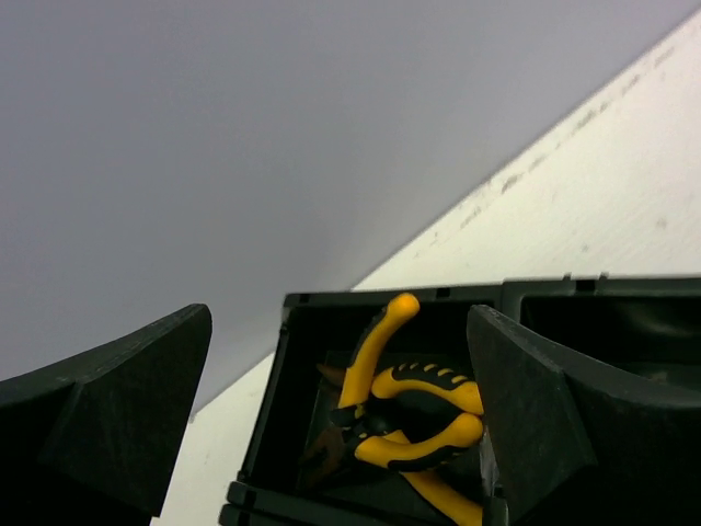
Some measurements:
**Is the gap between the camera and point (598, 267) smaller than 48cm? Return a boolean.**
True

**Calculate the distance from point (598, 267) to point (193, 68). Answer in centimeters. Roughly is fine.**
I'd say 26cm.

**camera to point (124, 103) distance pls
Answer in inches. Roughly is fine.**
It's 8in away.

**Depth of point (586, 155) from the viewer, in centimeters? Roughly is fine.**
Point (586, 155) sits about 30cm away.

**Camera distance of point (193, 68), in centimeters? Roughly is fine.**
21cm or so.

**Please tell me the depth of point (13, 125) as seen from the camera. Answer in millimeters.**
It's about 193mm away.

